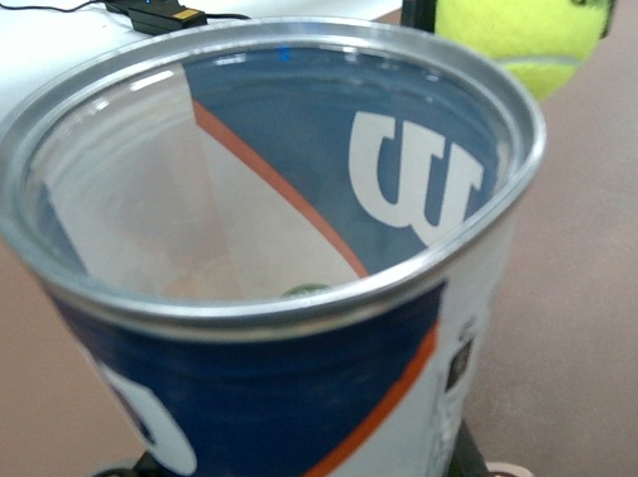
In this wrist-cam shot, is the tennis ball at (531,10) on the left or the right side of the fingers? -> right
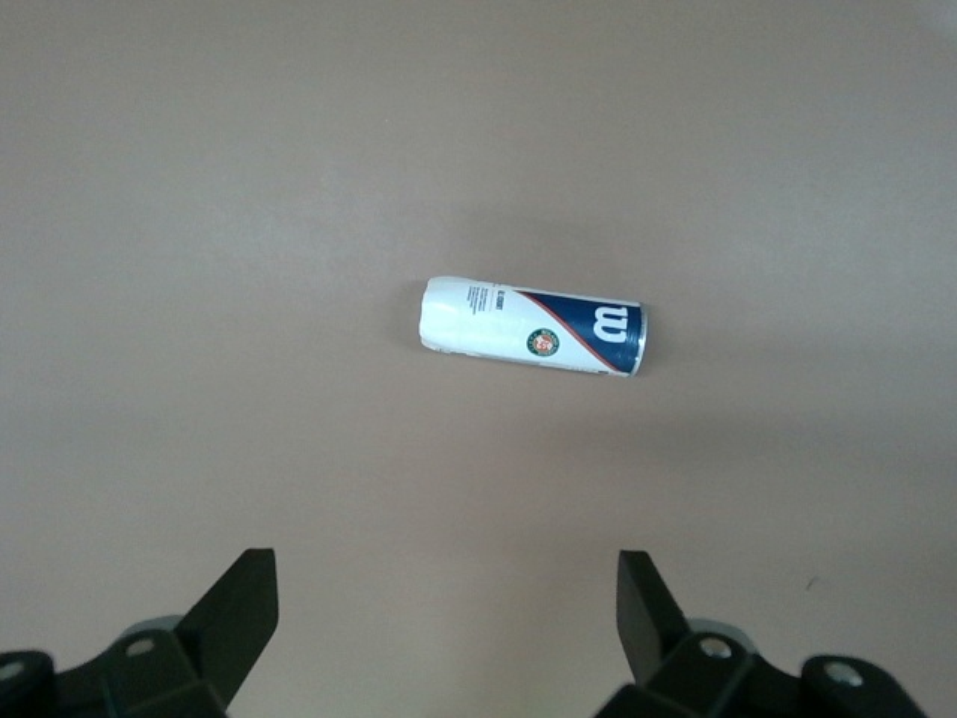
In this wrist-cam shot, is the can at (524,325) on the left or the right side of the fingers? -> right
